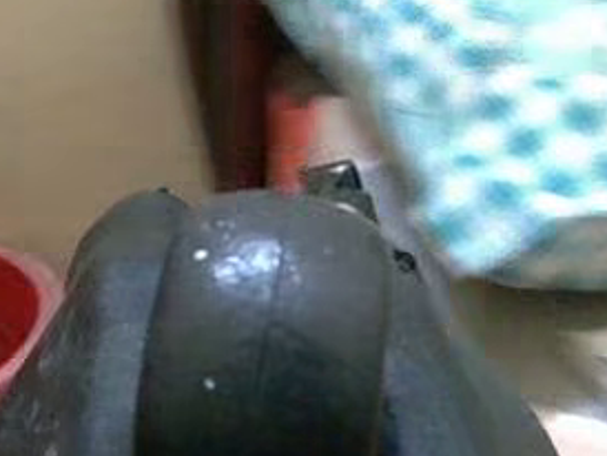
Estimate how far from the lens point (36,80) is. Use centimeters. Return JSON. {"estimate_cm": 90.8}
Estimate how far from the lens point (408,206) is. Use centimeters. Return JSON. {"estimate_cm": 55.4}
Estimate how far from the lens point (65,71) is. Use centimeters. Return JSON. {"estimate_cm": 91.0}
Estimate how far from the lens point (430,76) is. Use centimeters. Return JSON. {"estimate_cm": 50.0}
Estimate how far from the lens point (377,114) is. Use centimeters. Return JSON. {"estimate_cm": 54.2}
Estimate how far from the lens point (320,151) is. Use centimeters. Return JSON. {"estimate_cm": 67.1}
